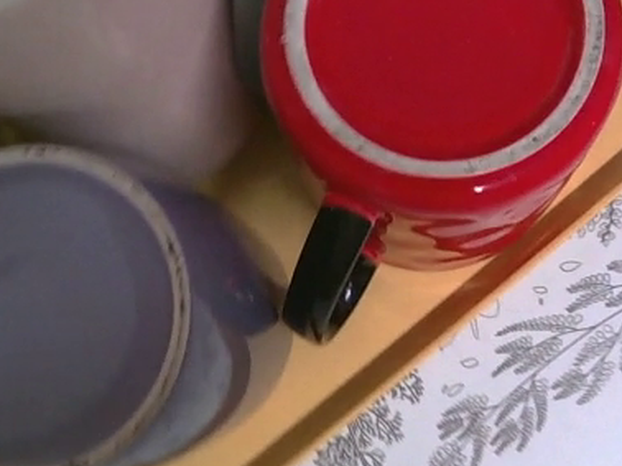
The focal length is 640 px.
For this image, determine the depth of the point at (492, 2). Use inches. Reply in plain English.
=> I'd say 5.5 inches.
Let me know the depth of the point at (173, 0). Use inches. Reply in plain English.
=> Approximately 6.4 inches.
Find the distance between the point at (380, 295) and the camera. Use inches. Reply in plain English.
=> Approximately 8.5 inches.
Which is nearer to us in this shot, the point at (23, 356) or the point at (612, 205)? Reply in plain English.
=> The point at (23, 356) is closer.
